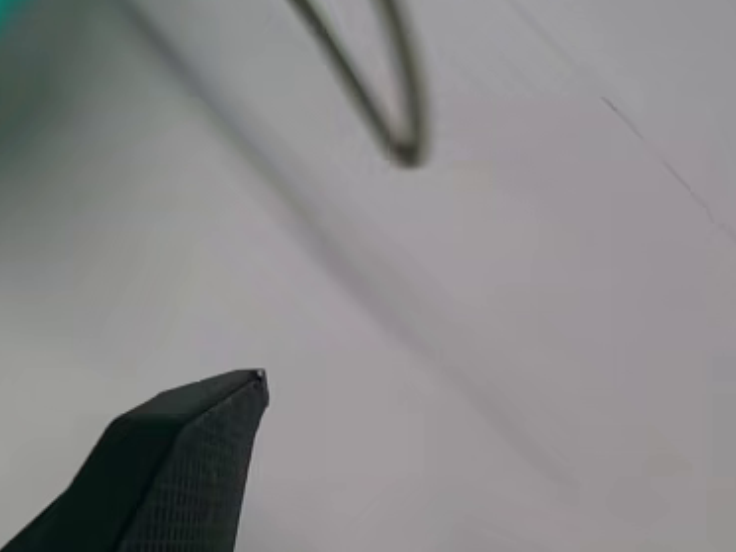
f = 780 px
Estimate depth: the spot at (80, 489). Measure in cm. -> 7 centimeters, roughly.
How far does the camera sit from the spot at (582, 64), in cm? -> 35 centimeters, roughly.
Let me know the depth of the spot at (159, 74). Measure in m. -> 0.25 meters or so.
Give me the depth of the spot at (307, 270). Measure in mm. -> I'd estimate 243 millimeters.
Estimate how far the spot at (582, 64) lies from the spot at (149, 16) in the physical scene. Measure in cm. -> roughly 19 centimeters
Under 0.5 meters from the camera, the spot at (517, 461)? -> Yes
